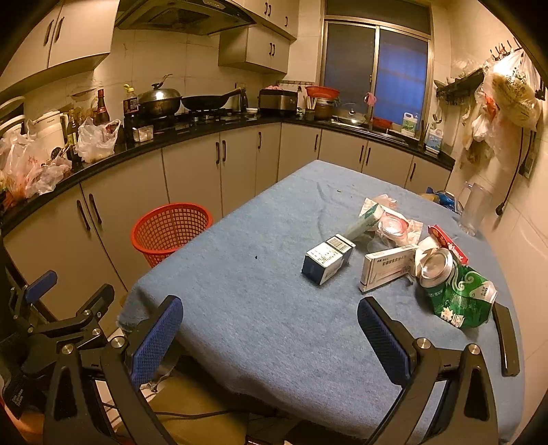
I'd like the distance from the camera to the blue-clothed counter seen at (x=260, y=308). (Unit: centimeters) 23.3 centimeters from the camera.
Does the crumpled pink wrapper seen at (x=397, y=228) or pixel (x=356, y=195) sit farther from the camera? Pixel (x=356, y=195) lies farther out.
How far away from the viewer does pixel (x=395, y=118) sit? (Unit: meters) Approximately 1.574 meters.
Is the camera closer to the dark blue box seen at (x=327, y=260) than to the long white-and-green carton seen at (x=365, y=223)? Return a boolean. true
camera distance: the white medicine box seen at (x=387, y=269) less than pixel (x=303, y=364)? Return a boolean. false
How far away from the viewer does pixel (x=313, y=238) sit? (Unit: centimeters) 35.2 centimeters from the camera.
